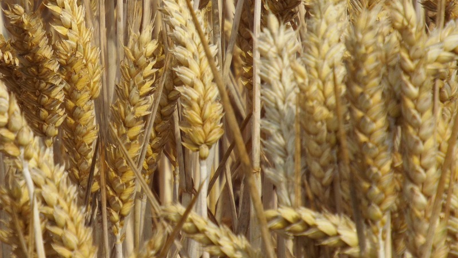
Operator: From the viewpoint of this shot, is the wheat ear at 280,106 under 59cm away?
Robot: Yes
Operator: Looking at this photo, what's the depth of the wheat spikelet at 68,52, in cm? Answer in a sentence.
Robot: The depth is 43.7cm.
Operator: So how far away from us is the spot at pixel 75,128 in this picture, in cm? Answer in a sentence.
Robot: The spot at pixel 75,128 sits about 44.6cm away.
Operator: Quick sanity check: the thin stem at 256,98 more than 25cm out from the camera?
Robot: Yes
Operator: Depth estimate for the spot at pixel 307,75, please. (in cm) Answer in a sentence.
Robot: I'd estimate 37.5cm.
Operator: What's the camera's distance to the spot at pixel 409,82, in cm? Tell me briefly.
Robot: 35.9cm or so.
Operator: What's the straight distance from the thin stem at 256,98 over to the wheat spikelet at 68,52, in cm? Answer in a sentence.
Robot: I get 9.1cm.
Operator: How long would a straight line from the wheat ear at 280,106 to the spot at pixel 409,82 be, in cm? Tell me briefly.
Robot: About 5.3cm apart.
